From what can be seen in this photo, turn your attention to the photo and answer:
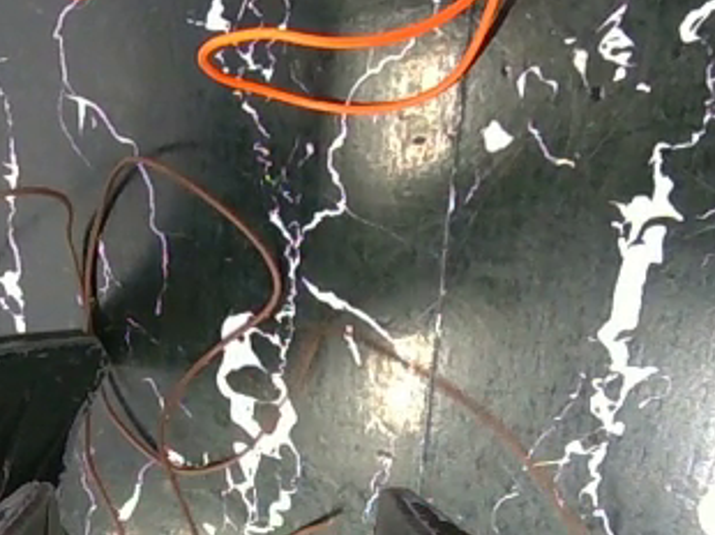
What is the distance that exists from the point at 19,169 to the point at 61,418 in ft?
0.259

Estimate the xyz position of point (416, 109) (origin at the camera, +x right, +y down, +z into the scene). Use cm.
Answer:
(1.3, -3.6, 21.9)

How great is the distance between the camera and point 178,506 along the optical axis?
0.932 feet

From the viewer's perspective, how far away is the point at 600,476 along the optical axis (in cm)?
22.4

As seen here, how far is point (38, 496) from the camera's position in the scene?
130 millimetres

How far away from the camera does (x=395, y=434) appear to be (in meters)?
0.244

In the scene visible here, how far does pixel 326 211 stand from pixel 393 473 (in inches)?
2.92

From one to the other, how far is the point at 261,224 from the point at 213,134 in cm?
2.7

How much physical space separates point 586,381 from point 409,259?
0.051 meters

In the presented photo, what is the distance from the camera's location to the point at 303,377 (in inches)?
9.87

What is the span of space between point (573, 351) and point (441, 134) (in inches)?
2.31

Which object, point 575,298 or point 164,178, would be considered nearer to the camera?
point 575,298

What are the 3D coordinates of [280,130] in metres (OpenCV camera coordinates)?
(-0.020, -0.034, 0.234)

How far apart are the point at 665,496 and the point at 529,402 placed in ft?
0.124

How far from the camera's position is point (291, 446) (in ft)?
0.849

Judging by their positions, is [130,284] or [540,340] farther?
[130,284]

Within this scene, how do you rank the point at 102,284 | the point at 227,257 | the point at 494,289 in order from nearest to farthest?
the point at 494,289, the point at 227,257, the point at 102,284

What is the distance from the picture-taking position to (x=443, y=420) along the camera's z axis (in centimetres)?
23.7

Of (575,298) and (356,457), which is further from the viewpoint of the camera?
(356,457)

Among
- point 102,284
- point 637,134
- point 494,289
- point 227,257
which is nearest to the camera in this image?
point 637,134

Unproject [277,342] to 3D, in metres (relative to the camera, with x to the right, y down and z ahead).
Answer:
(-0.022, 0.021, 0.251)

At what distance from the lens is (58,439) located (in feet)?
0.824

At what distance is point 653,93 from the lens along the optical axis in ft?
0.651
